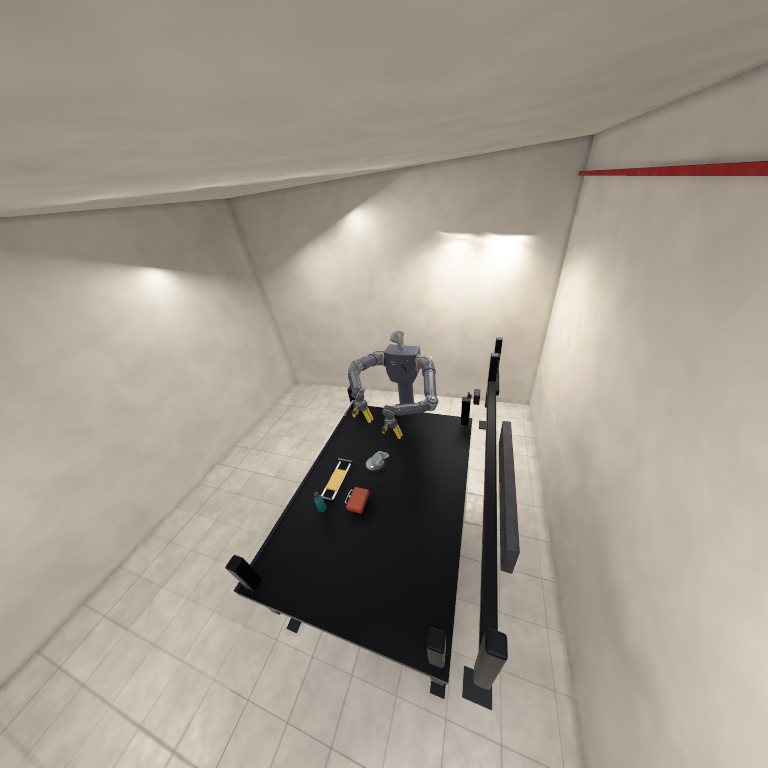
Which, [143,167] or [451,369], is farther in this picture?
[451,369]

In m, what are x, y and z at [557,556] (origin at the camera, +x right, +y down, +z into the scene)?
(1.319, 1.312, 2.069)

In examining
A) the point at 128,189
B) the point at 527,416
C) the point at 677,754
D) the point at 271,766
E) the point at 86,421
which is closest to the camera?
the point at 677,754

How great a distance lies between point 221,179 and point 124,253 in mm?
1616

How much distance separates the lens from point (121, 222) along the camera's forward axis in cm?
234.6

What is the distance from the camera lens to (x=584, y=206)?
7.097ft

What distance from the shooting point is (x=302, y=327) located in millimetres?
4050

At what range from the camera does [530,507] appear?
252.0cm

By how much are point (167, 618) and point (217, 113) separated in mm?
3203

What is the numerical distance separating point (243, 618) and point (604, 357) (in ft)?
10.23

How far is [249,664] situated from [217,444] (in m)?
2.26

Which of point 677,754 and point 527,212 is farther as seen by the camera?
point 527,212

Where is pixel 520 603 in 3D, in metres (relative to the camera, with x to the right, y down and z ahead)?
(0.988, 1.588, 1.968)

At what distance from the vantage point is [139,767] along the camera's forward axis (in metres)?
1.58

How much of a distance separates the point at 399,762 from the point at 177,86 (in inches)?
108.68

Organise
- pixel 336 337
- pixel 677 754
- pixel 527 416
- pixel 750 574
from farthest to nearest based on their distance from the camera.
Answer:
pixel 336 337 > pixel 527 416 > pixel 677 754 > pixel 750 574

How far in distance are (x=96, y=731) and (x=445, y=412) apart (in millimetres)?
3767

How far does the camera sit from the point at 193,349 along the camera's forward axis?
3.03 m

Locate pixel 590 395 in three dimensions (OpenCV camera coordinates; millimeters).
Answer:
(1318, 73, 1736)

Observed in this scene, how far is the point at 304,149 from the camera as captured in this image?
1026 mm

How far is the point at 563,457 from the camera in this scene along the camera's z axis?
2.13m

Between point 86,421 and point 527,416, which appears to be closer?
point 86,421

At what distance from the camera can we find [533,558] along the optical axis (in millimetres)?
2186
